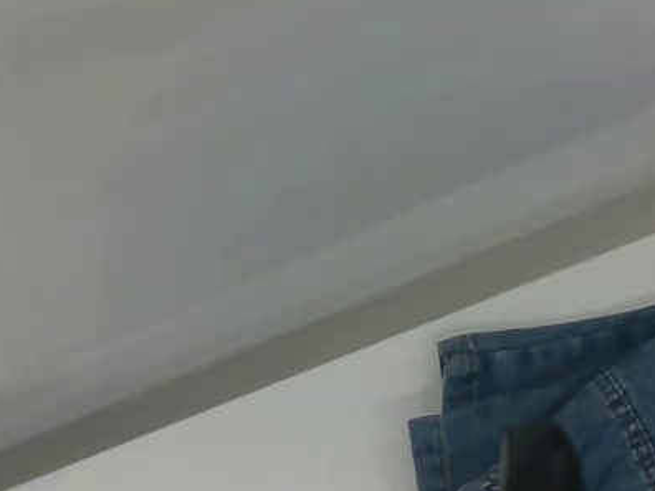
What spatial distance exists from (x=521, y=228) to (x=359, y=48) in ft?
0.677

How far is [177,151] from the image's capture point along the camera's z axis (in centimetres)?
47.0

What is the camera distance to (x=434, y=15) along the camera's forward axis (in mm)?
438

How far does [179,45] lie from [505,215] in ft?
0.853

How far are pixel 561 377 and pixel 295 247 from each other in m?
0.167

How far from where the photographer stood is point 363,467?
0.567 m

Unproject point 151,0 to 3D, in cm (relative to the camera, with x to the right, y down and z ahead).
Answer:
(-6.5, -9.1, 38.6)

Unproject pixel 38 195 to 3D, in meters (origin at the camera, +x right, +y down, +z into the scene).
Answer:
(-0.129, -0.022, 0.470)

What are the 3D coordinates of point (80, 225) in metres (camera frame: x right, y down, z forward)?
(-0.119, -0.009, 0.501)

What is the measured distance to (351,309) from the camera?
24.23 inches

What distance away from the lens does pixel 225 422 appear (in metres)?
0.599

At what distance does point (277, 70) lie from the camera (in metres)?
0.441

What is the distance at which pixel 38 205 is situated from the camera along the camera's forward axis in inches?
18.75

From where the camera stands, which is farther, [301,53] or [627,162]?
[627,162]

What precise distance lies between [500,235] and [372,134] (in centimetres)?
14.0

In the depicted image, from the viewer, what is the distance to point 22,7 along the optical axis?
14.68 inches

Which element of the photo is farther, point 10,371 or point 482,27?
point 10,371

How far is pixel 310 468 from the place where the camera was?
1.887ft

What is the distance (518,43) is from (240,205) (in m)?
0.162

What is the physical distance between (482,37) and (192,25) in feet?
0.448
